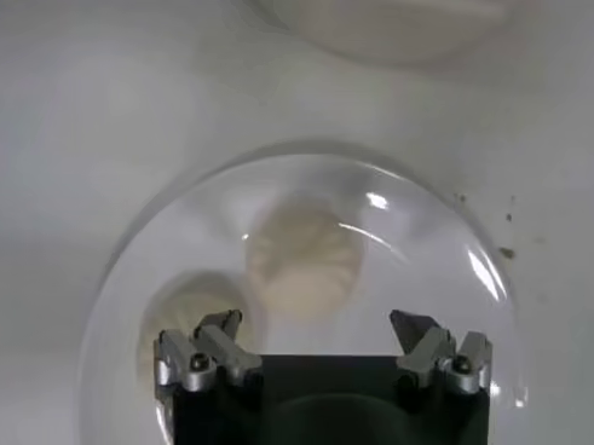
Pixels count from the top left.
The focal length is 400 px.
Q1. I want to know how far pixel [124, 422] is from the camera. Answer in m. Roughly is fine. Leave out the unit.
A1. 0.27

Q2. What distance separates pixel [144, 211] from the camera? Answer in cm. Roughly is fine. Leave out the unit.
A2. 30

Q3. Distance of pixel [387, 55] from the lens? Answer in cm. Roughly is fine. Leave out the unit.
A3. 34

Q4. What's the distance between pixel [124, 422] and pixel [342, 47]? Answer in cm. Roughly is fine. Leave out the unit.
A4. 33

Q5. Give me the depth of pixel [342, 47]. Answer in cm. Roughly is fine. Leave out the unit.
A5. 34

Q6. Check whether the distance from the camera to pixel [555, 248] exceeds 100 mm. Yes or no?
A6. Yes.

